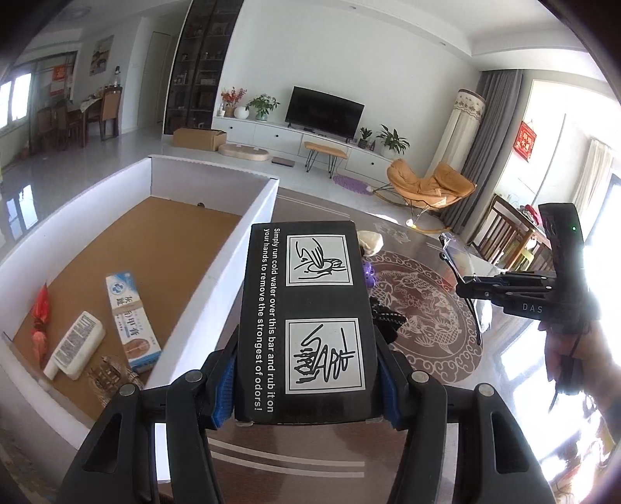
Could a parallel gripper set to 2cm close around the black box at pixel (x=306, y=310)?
no
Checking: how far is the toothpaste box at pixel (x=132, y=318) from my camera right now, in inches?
around 8.4in
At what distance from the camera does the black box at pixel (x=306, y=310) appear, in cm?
around 9.7cm
